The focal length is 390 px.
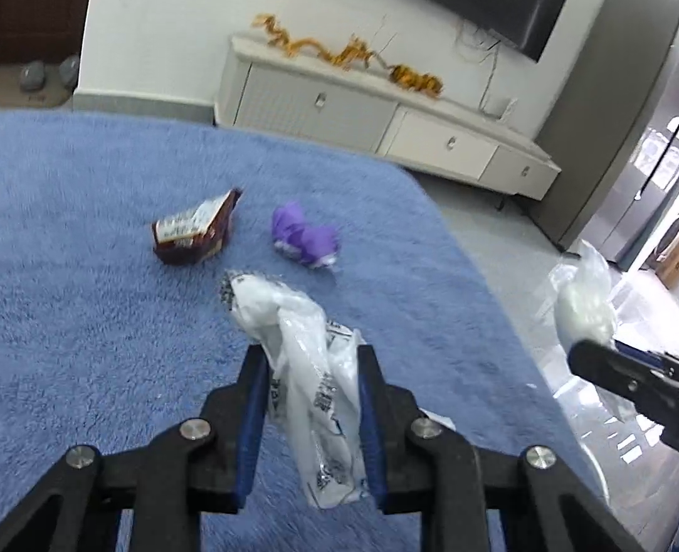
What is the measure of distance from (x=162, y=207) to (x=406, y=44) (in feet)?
5.10

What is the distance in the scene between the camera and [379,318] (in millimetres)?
304

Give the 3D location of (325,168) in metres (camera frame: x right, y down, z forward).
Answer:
(-0.016, -0.130, 0.453)

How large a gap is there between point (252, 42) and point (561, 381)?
5.312ft

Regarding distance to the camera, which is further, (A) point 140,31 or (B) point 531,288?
(B) point 531,288

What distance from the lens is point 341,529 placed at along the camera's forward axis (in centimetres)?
17.6

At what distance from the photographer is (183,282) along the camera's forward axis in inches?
10.08

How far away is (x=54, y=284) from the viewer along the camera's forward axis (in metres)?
0.21

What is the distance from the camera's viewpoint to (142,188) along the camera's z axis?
12.08 inches

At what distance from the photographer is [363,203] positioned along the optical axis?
425mm

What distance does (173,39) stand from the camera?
1153 millimetres

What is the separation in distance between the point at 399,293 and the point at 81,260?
0.26 m

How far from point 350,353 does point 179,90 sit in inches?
61.07

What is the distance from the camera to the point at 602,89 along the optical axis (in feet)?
5.28

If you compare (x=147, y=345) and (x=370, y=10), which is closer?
(x=147, y=345)

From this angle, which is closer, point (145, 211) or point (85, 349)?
point (85, 349)

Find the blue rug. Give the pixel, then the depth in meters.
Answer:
(4, 334), 0.167 meters

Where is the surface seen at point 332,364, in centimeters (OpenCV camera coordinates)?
(-0.2, 2.6, 11.1)
